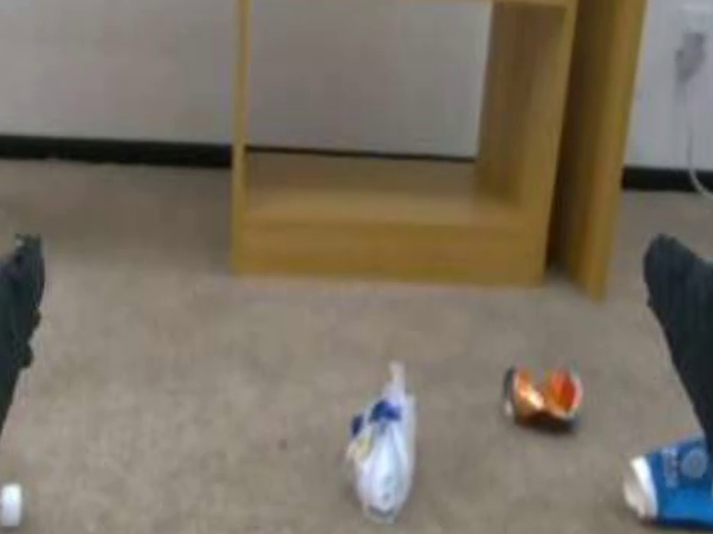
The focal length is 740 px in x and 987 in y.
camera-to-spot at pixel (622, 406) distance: 1.0 m
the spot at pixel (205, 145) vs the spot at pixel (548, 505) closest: the spot at pixel (548, 505)
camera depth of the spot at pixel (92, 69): 1.7 m
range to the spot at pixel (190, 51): 1.8 m
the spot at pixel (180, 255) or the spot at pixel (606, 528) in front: the spot at pixel (606, 528)
